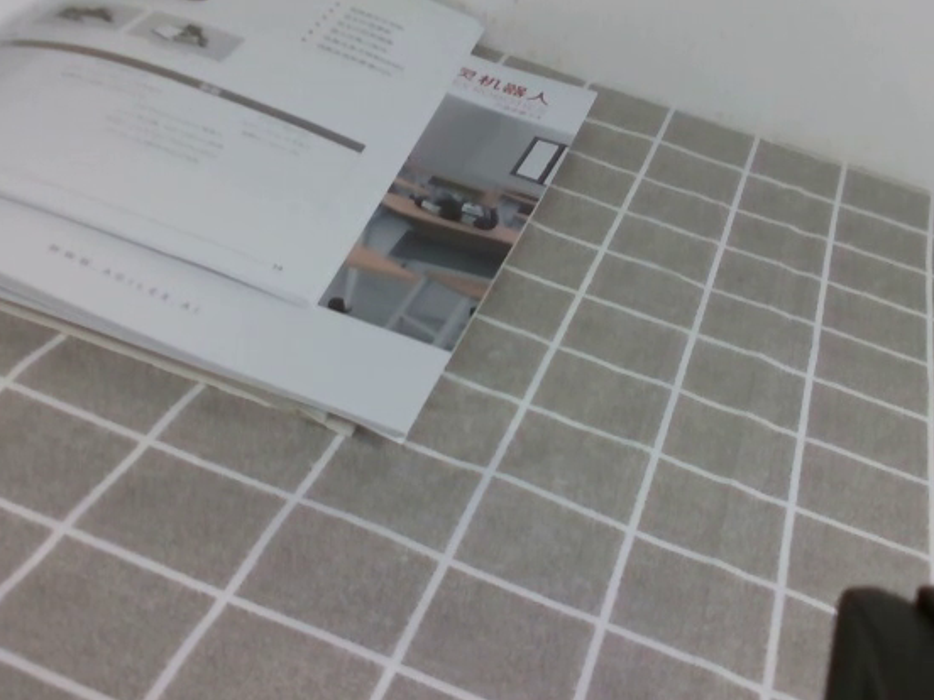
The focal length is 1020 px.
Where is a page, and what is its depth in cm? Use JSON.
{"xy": [219, 112], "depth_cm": 42.0}
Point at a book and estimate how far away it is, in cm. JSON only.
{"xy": [256, 175], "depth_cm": 39.7}
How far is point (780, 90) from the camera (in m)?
0.54
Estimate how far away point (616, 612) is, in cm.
30.0
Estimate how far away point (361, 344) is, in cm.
34.5
